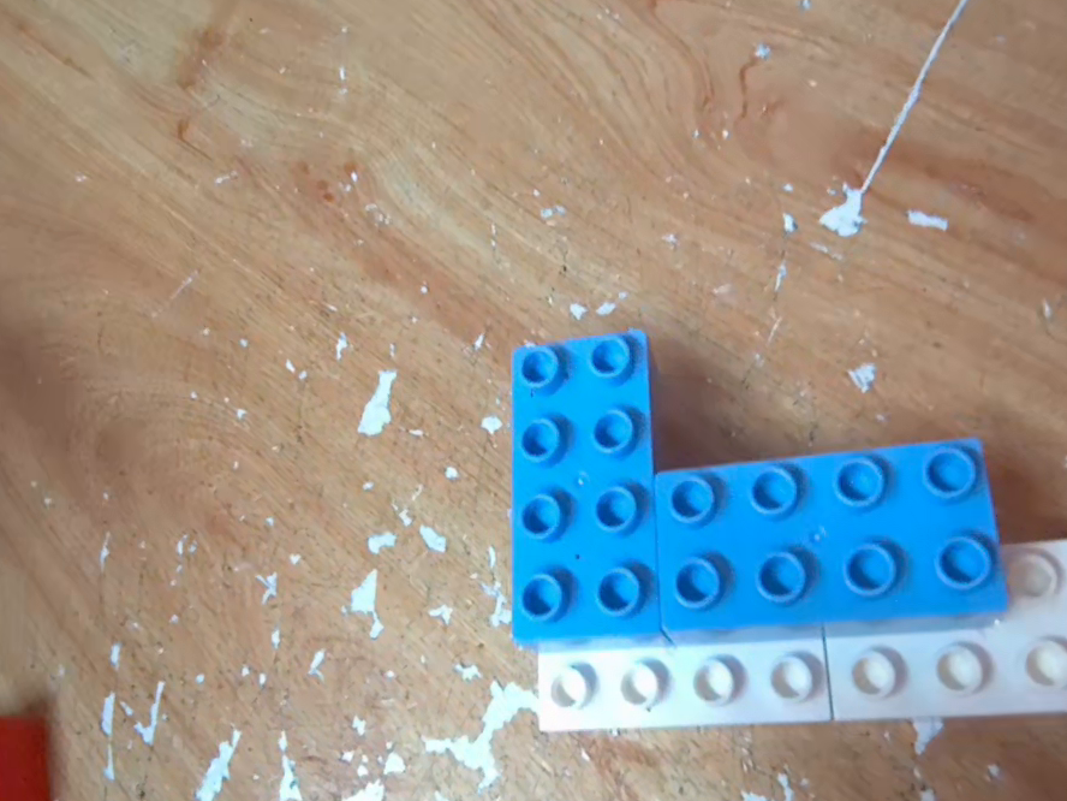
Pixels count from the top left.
**Question:** Does the blue brick located at [839, 535] surpass 1.3 cm in width? Return JSON.
**Answer:** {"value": true}

**Question:** I need the length of the blue brick located at [839, 535]. I need it in cm. Return JSON.
**Answer:** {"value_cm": 6.3}

**Question:** How far is the blue brick located at [839, 535] from me, looking through this camera, in cm? Return JSON.
**Answer:** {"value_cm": 15.7}

